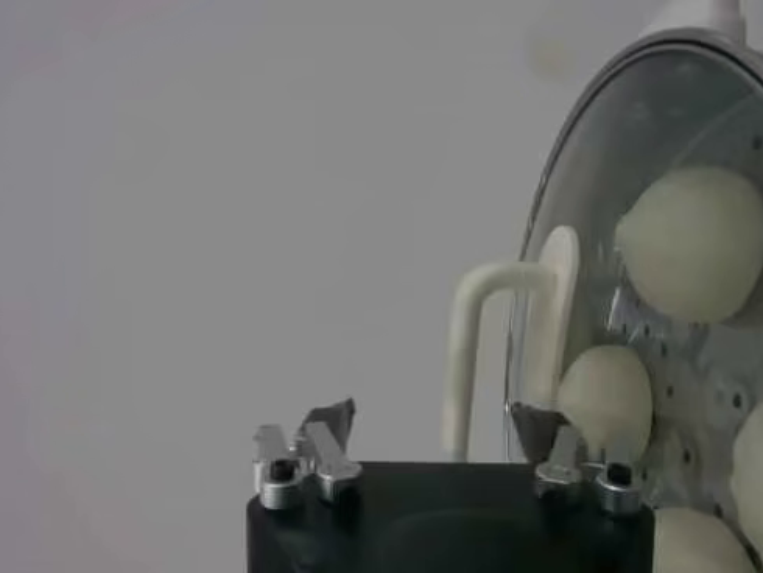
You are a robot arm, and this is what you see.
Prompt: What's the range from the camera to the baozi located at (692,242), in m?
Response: 0.237 metres.

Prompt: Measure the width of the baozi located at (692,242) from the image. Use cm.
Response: About 6.5 centimetres, judging by the image.

